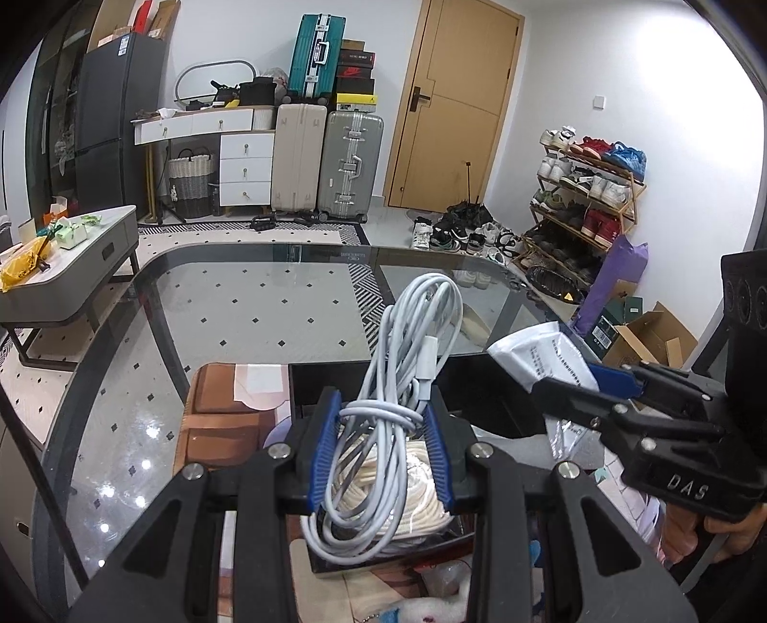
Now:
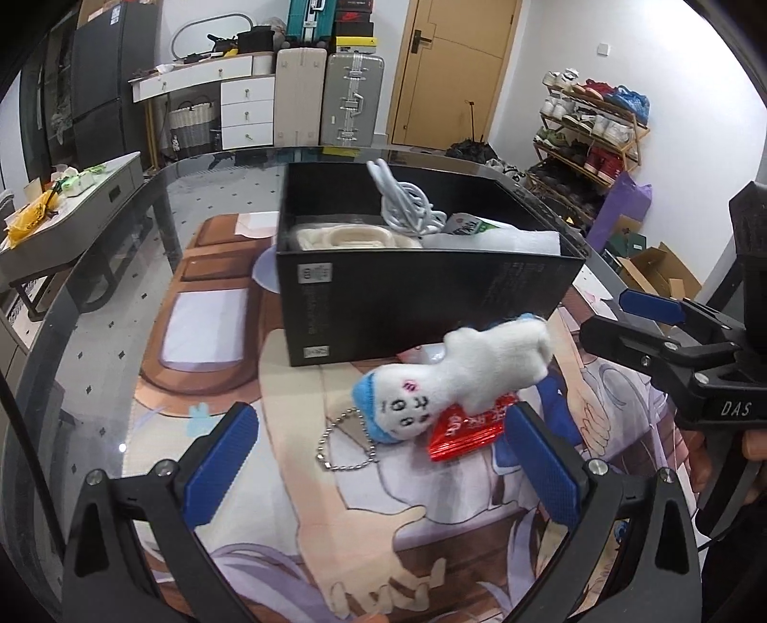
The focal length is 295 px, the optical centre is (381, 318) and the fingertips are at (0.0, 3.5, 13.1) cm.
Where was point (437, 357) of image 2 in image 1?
[449, 579]
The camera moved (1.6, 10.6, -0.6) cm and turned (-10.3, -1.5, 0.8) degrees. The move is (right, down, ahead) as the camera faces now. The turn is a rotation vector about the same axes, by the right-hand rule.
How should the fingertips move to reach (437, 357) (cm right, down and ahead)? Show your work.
In image 1: (449, 579)
Lens distortion: too large to triangulate
Estimated depth ≈ 14.7 cm
Right of the camera = (x - centre x) * depth / focal length = (437 - 381) * 14.7 / 295 = 2.8 cm
Down from the camera = (y - centre y) * depth / focal length = (357 - 318) * 14.7 / 295 = 1.9 cm
Offset = (right, down, depth) - fingertips = (2.8, 1.9, 14.7) - (0.0, 3.5, 13.1) = (2.8, -1.6, 1.6) cm
If I closed now, would that point be between the fingertips? no
